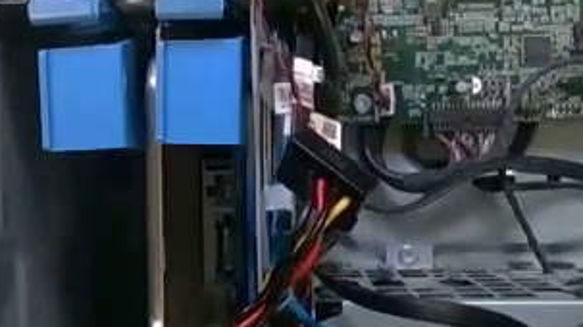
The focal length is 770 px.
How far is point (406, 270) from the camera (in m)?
0.331
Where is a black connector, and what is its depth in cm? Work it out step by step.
Pixel: (308, 156)
Edge pixels: (287, 147), (360, 206)
Span in pixels = sqrt((360 - 287)^2 + (206 - 147)^2) = 94 px
True span: about 2.3 cm
Distance from the camera = focal length * true span / span in pixels = 770 * 2.3 / 94 = 18.8 cm
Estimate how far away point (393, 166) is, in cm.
32.6
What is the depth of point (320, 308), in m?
0.241
